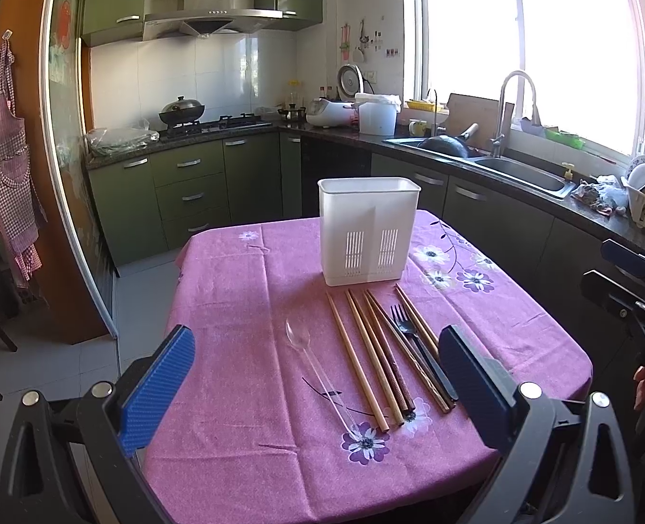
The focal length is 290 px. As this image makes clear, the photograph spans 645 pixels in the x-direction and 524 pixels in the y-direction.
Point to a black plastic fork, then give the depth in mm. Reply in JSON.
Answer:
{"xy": [416, 345], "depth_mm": 353}

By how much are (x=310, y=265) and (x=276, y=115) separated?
6.414ft

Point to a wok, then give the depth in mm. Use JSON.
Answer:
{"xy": [181, 109], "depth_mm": 1511}

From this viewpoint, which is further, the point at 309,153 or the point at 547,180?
the point at 309,153

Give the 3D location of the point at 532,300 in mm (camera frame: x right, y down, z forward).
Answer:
(369, 72, 417)

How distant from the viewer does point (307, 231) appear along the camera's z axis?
63.0 cm

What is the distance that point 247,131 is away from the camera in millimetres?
1697

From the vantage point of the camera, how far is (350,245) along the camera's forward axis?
1.395 feet

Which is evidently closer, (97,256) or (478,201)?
(478,201)

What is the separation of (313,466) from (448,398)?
164 mm

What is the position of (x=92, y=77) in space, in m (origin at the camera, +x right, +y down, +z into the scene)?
(-1.627, -1.284, 1.272)

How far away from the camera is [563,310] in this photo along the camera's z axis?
2.212 ft

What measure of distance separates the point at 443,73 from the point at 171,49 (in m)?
1.911

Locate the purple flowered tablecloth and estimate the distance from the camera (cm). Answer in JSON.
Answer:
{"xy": [242, 316], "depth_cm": 40.1}

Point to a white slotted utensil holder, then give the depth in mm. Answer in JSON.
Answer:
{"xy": [369, 230], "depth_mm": 416}

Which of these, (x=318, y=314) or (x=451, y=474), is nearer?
(x=451, y=474)

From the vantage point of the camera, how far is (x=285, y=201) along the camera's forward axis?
2069 millimetres

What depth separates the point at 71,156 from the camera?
3.289 feet

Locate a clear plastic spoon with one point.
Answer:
(314, 364)

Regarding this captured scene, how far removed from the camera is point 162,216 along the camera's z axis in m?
1.637

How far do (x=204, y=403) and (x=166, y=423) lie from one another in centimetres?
5.0

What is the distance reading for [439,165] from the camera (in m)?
0.937
